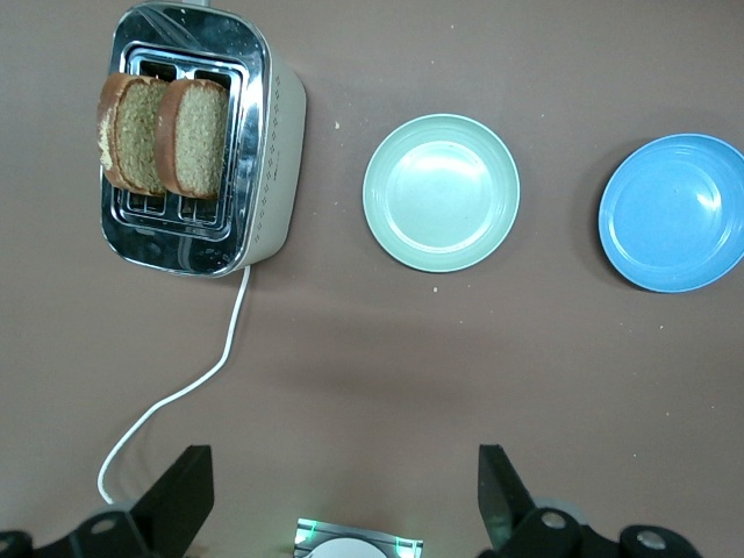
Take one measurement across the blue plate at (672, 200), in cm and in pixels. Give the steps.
Real size ≈ 19.5 cm
Edges: (671, 136), (671, 292)
Size in the image = 292 - 136 = 156 px
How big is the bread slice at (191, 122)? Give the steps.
Real size ≈ 10.1 cm
Edges: (184, 195), (196, 80)
Size in the image = √((196 - 184)² + (195 - 80)²) = 116 px
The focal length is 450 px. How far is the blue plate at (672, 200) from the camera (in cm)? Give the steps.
Distance = focal length · real size / size in the image = 450 · 19.5 / 156 = 56.2 cm
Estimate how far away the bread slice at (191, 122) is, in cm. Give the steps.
Distance = focal length · real size / size in the image = 450 · 10.1 / 116 = 39.2 cm
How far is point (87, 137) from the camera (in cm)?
60.7
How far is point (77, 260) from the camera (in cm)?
63.7
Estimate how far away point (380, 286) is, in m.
0.620
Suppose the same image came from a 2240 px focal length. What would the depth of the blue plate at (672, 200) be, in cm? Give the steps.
Distance = focal length · real size / size in the image = 2240 · 19.5 / 156 = 280.0 cm
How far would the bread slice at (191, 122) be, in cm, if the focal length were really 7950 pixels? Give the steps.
Distance = focal length · real size / size in the image = 7950 · 10.1 / 116 = 692.2 cm
